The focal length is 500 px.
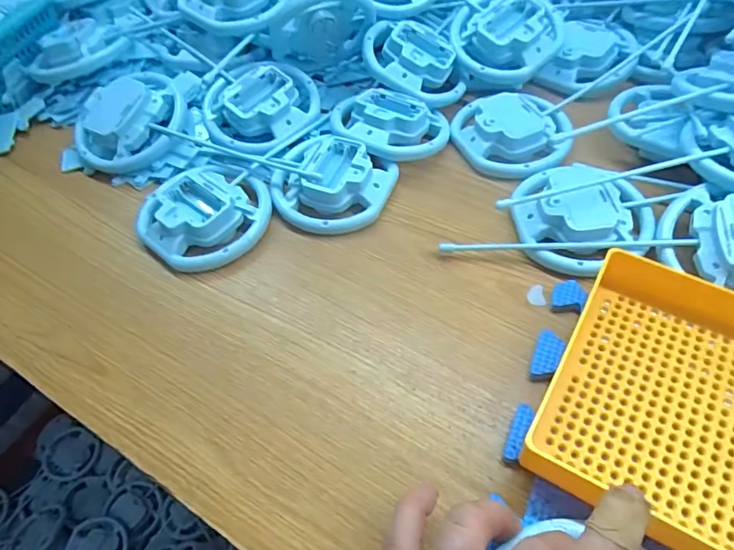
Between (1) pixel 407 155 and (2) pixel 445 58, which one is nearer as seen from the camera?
(1) pixel 407 155

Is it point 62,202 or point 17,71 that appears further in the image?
point 17,71

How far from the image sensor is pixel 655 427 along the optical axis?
0.272 m

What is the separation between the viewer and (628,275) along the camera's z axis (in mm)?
314

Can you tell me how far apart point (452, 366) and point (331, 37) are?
1.197 feet

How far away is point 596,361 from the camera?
0.977ft

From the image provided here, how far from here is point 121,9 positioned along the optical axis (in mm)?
630

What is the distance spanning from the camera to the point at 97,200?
461 millimetres

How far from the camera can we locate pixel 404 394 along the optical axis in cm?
31.2

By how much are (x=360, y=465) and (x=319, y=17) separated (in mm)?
393

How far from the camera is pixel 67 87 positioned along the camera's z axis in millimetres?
560

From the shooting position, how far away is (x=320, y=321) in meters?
0.353

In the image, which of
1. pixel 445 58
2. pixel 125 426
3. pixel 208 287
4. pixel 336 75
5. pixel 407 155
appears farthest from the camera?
pixel 336 75

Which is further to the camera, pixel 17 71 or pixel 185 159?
pixel 17 71

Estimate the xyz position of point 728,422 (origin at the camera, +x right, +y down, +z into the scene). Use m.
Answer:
(0.199, 0.082, 0.270)

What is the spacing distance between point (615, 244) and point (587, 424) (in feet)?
0.471

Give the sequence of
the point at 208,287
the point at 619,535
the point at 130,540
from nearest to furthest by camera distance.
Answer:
the point at 619,535, the point at 208,287, the point at 130,540

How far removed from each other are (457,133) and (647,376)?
267 mm

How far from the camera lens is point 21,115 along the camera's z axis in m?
0.550

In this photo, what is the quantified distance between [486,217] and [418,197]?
0.060 metres

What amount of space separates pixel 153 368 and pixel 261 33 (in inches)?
13.47

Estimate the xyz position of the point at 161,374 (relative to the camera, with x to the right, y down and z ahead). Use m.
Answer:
(-0.137, 0.066, 0.340)

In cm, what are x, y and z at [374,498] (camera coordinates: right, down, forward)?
(0.4, 12.4, 27.9)
